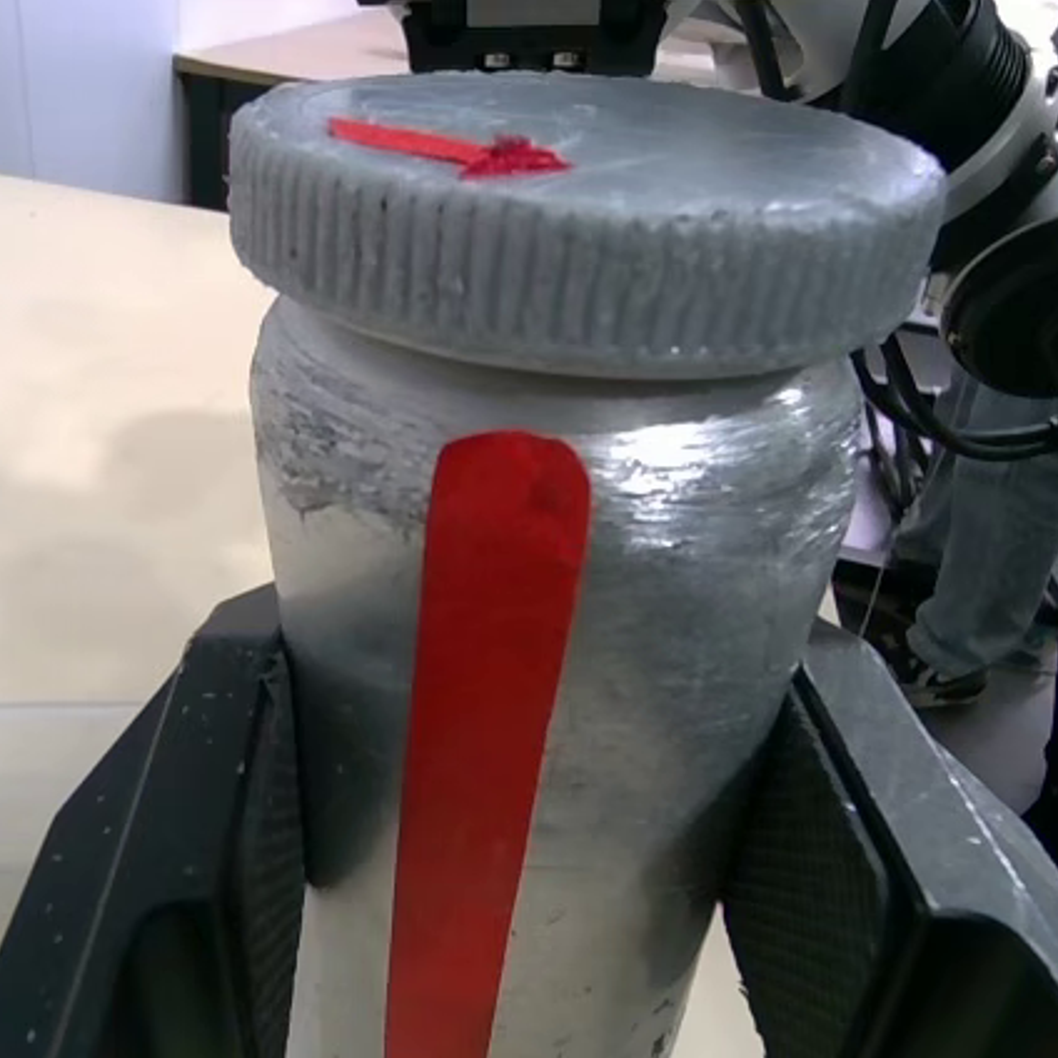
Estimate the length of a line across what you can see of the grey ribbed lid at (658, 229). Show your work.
Physical span ≈ 4.5 cm
Edges: (233, 205), (931, 246)
Span in pixels = √((931 - 233)² + (246 - 205)²) = 699 px
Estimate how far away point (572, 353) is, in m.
0.06
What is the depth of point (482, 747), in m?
0.07
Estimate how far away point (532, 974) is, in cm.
7.6
